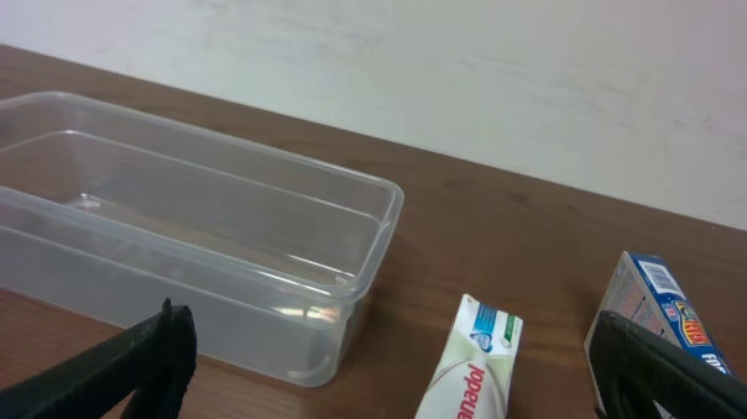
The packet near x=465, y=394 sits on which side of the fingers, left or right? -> Right.
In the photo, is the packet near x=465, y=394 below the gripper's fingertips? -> Yes.
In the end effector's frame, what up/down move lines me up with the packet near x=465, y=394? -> 14.2 cm down.
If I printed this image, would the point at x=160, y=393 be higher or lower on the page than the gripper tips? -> Lower.
